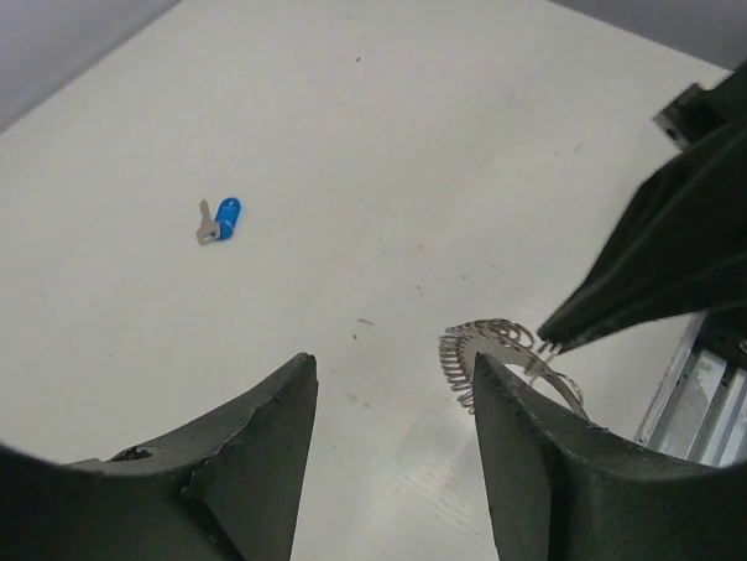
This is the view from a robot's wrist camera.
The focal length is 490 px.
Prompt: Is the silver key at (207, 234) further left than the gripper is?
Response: Yes

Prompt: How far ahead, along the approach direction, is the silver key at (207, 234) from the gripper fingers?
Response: 262 millimeters

